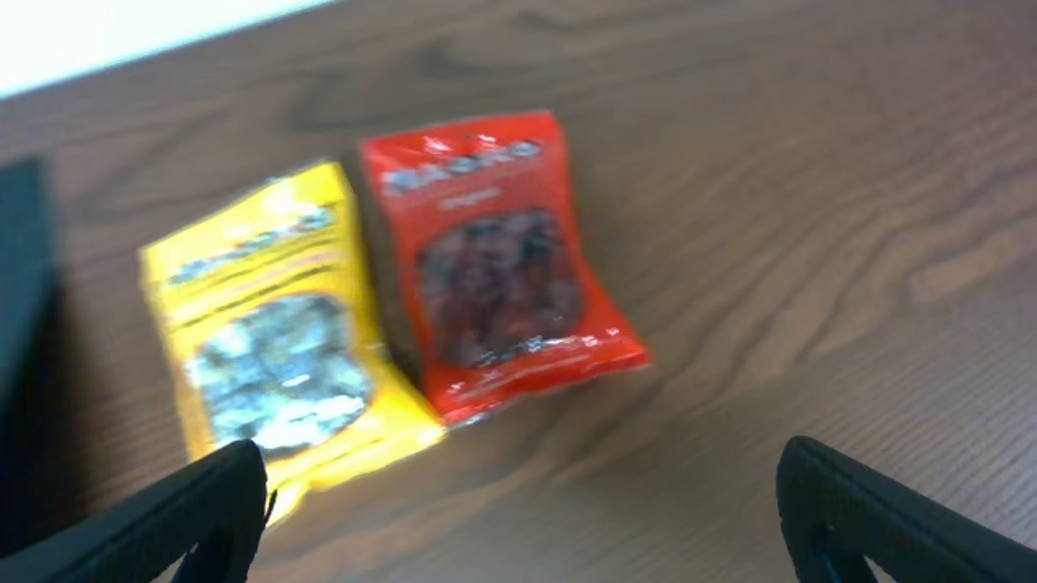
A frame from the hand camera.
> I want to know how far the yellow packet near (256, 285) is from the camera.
25.9 cm
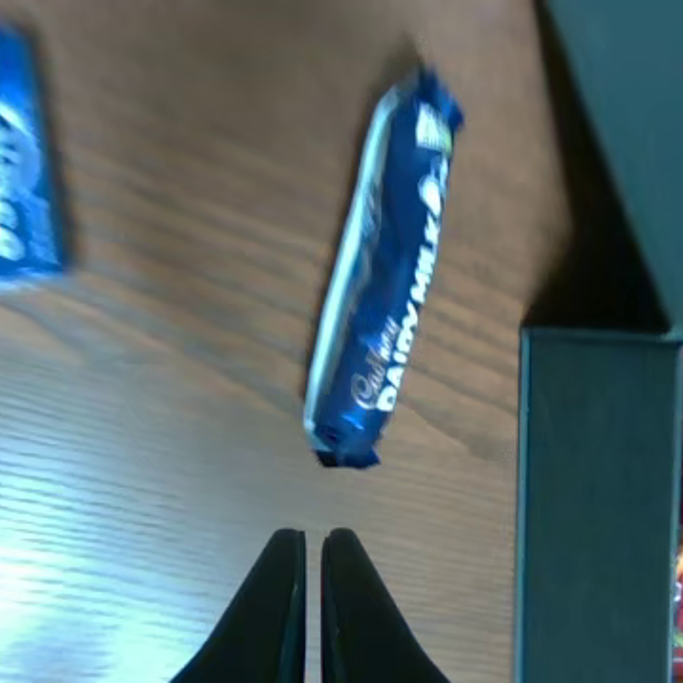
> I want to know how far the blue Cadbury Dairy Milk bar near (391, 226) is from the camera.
22.5 cm
